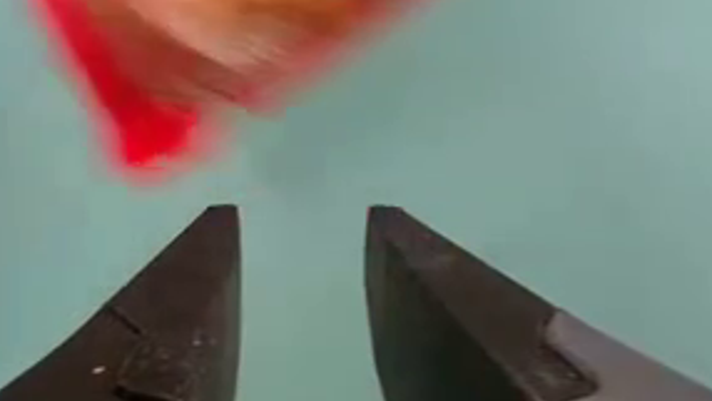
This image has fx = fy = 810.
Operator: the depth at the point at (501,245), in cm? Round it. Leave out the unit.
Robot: 19
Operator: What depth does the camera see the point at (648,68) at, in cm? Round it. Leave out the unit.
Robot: 19
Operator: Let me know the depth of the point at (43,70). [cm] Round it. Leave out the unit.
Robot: 21
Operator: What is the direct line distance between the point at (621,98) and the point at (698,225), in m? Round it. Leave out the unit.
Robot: 0.03
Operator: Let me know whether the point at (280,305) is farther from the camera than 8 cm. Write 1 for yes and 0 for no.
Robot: 1
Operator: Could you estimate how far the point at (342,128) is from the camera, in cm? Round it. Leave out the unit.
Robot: 19
